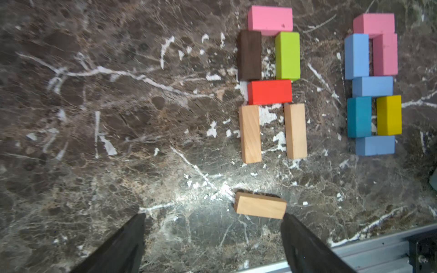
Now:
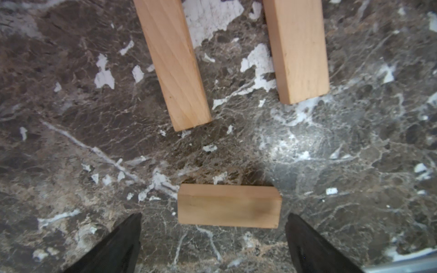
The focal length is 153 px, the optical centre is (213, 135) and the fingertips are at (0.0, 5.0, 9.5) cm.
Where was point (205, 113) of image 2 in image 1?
[260, 157]
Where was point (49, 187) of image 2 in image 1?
[157, 186]
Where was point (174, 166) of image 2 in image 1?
[234, 181]
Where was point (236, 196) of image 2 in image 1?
[267, 200]
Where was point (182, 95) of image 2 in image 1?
[252, 148]
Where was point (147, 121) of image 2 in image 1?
[227, 156]
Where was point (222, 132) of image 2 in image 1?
[261, 167]
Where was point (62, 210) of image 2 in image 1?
[160, 202]
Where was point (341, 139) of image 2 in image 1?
[309, 177]
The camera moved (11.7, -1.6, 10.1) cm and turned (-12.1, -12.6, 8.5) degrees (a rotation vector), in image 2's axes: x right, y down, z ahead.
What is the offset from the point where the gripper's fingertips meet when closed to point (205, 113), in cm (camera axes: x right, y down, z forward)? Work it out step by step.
Match in image 1: (260, 157)
Lens distortion: small
Without the rotation = (260, 157) rotated by (12.1, 12.6, -8.5) degrees = (301, 115)
Shift in x = 301 - 205 = 96 px
Pixels from centre = 301 - 213 = 88 px
Depth = (focal length × move right - pixels from centre × move ahead) / shift = (153 × 11.7 - 88 × 10.1) / 96 = (1790.1 - 888.8) / 96 = 901.3 / 96 = 9.4 cm
Right of the camera = (x - centre x) × depth / focal length = (205 - 213) × 9.4 / 153 = -0.5 cm
Down from the camera = (y - centre y) × depth / focal length = (113 - 135) × 9.4 / 153 = -1.4 cm
From the fingertips = (right, down, depth) - fingertips = (-0.5, -1.4, 9.4) - (0.0, 5.0, 9.5) = (-0.5, -6.4, -0.1) cm
If I closed now, would that point be between the fingertips? no
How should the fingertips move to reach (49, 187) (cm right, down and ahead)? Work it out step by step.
Match in image 1: (157, 186)
Lens distortion: small
Without the rotation = (157, 186) rotated by (12.1, 12.6, -8.5) degrees = (200, 155)
Shift in x = 200 - 49 = 151 px
Pixels from centre = 200 - 213 = -13 px
Depth = (focal length × move right - pixels from centre × move ahead) / shift = (153 × 11.7 - (-13) × 10.1) / 151 = (1790.1 - (-131.3)) / 151 = 1921.4 / 151 = 12.7 cm
Right of the camera ≈ -13.7 cm
Down from the camera ≈ 4.0 cm
From the fingertips = (right, down, depth) - fingertips = (-13.7, 4.0, 12.7) - (0.0, 5.0, 9.5) = (-13.7, -1.0, 3.2) cm
If I closed now, would that point be between the fingertips? no
